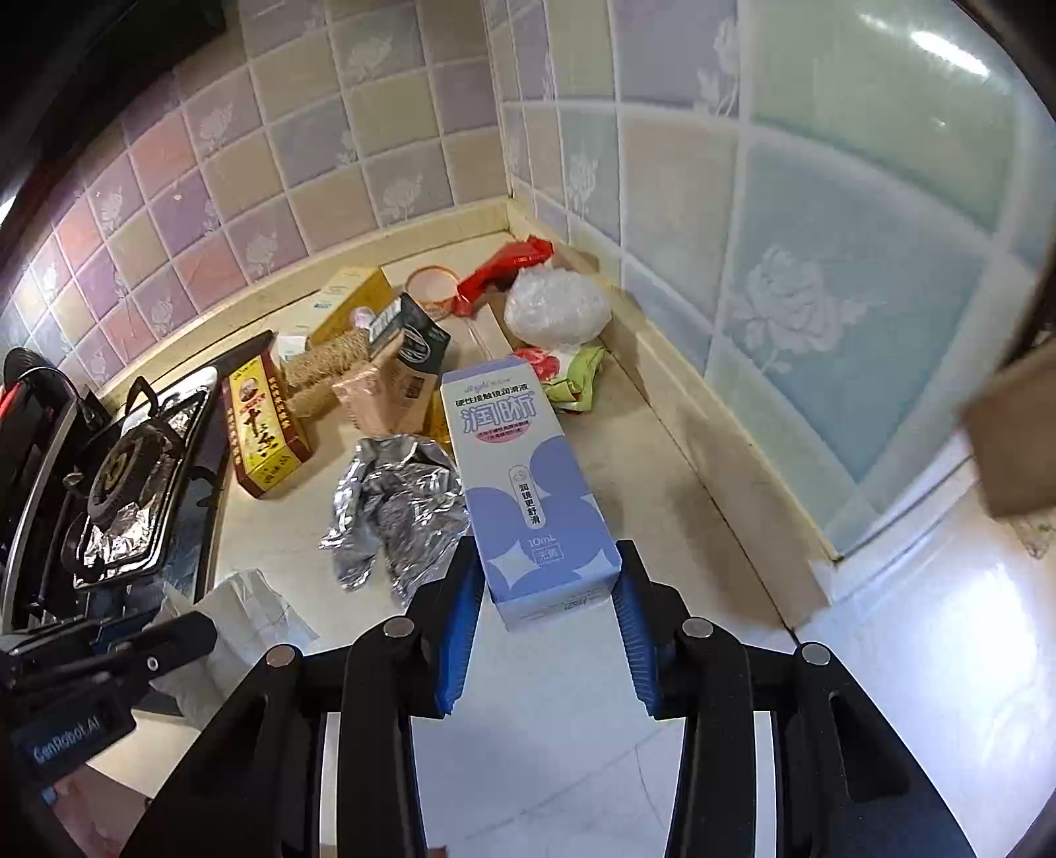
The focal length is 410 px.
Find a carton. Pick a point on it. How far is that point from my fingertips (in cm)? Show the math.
Where the fingertips would meet: pixel (546, 567), depth ≈ 12.9 cm
Carton: pixel (544, 543), depth ≈ 10.7 cm
Ahead = object depth − fingertip depth = 10.7 − 12.9 = -2.2 cm
Right of the fingertips ≈ -0.1 cm
Down from the fingertips ≈ -1.3 cm
Straight-line distance = √(ahead² + right² + down²) = √((-2.2)² + (-0.1)² + (-1.3)²) = 2.6 cm
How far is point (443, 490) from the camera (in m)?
0.182
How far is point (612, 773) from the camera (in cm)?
13.4
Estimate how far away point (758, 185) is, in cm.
11.3
